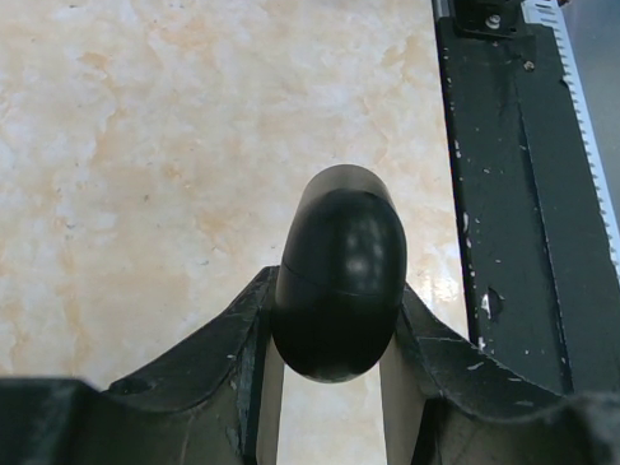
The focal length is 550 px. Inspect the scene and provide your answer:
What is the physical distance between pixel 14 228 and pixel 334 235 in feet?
1.038

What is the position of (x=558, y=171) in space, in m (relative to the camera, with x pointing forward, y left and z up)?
(0.436, -0.201, 0.049)

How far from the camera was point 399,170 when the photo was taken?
0.417 meters

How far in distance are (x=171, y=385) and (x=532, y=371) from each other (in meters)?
0.342

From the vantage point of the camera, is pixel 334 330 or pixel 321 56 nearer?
pixel 334 330

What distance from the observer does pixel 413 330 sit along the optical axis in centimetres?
9.9

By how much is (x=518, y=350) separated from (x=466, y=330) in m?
0.038

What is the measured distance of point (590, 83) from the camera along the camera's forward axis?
487 mm

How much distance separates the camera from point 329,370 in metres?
0.100

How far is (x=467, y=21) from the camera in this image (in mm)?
487

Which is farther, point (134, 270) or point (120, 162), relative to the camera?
point (120, 162)

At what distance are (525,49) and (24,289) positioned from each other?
44.7 centimetres

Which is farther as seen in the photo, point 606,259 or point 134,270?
point 606,259

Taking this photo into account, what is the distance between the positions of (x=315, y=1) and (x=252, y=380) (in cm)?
45.2

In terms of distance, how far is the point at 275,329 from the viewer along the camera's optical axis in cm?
10.9

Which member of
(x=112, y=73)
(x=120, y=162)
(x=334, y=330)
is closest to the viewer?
(x=334, y=330)

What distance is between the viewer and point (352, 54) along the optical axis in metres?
0.460

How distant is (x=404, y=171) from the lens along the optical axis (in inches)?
16.45

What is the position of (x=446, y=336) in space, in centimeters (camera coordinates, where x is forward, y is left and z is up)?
(9.6, -2.4, -1.8)

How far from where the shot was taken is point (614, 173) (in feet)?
1.458

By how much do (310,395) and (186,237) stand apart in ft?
0.423

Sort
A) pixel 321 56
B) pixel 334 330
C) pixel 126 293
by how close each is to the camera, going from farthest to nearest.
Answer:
pixel 321 56 → pixel 126 293 → pixel 334 330

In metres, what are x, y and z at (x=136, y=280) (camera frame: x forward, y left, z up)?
(0.349, 0.108, -0.030)
